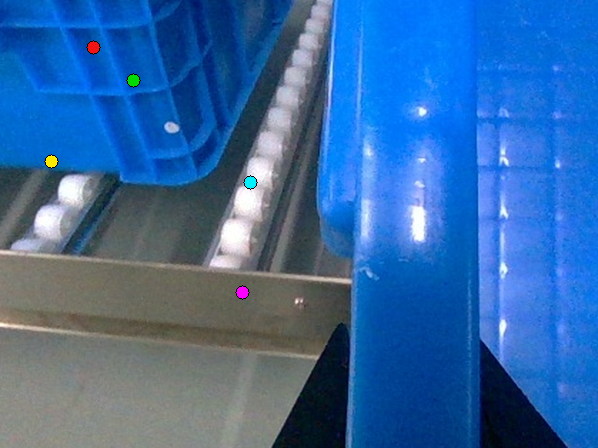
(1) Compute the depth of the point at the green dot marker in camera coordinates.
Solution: Close to 388 mm.
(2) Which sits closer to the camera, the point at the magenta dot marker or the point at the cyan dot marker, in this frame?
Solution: The point at the magenta dot marker, it seems.
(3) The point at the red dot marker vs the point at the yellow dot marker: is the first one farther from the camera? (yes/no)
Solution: No.
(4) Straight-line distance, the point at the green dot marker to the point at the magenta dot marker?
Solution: Roughly 157 mm in a straight line.
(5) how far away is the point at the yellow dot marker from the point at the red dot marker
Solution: Best guess: 131 mm.
